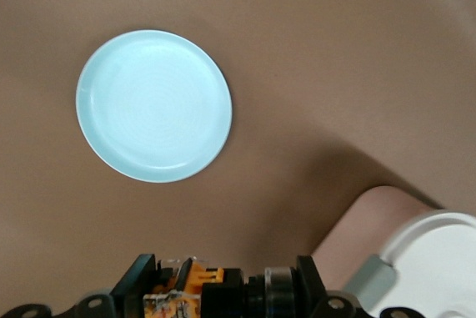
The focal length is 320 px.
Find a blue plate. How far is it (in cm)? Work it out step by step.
Position in the image: (152, 107)
Endpoints: (76, 106), (232, 106)
Size in the image = 232 - 76 = 156 px
True size: about 18.8 cm
Depth = focal length * true size / size in the image = 320 * 18.8 / 156 = 38.6 cm
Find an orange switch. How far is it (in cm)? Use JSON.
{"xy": [217, 312], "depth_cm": 12.8}
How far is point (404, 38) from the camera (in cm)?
40.9
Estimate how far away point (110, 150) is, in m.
0.41
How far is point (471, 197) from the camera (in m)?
0.49
